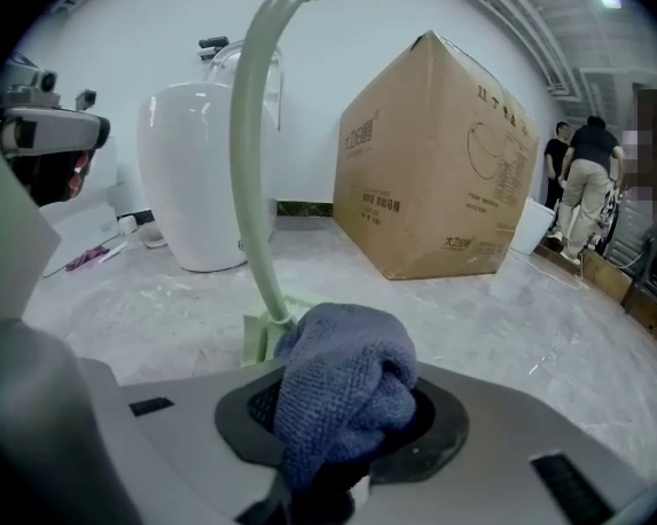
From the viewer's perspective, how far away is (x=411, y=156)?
12.88 inches

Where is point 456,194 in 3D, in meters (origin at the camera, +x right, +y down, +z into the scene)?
(0.301, -0.166, 0.335)

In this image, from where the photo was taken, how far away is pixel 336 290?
0.390 m

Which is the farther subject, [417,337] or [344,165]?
[344,165]

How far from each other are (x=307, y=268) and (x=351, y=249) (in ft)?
0.716

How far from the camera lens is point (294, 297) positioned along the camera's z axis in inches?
7.23

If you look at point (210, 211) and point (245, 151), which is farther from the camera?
point (210, 211)

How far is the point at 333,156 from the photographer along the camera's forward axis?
0.956 metres

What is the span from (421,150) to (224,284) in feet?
1.747

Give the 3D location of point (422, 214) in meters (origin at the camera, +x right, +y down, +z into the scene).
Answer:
(0.214, -0.111, 0.358)

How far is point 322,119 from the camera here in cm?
84.5

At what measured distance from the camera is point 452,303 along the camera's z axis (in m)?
0.358

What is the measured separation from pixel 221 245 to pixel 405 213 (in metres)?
0.451

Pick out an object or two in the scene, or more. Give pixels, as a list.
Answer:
- blue cloth (343, 392)

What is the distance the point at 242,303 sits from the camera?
0.328 m

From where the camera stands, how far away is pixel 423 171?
0.318 m

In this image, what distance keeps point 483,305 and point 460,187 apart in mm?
310
